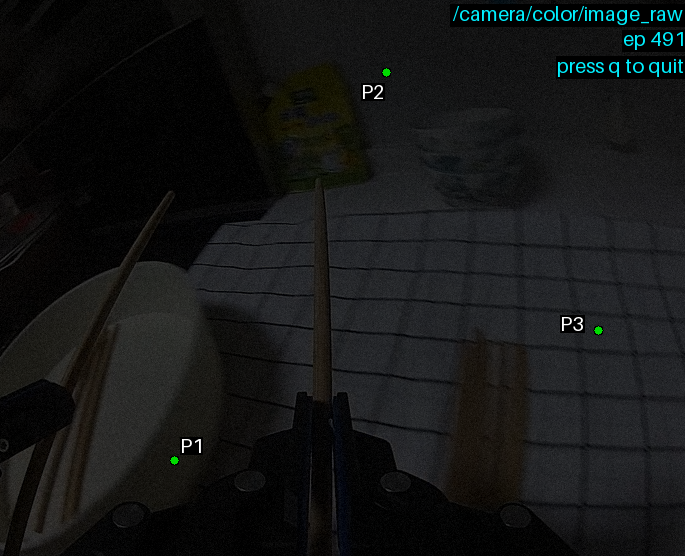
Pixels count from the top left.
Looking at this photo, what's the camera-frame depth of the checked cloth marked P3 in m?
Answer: 0.247 metres.
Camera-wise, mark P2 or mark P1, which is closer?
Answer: Mark P1.
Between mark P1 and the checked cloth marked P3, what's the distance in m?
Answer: 0.310 metres.
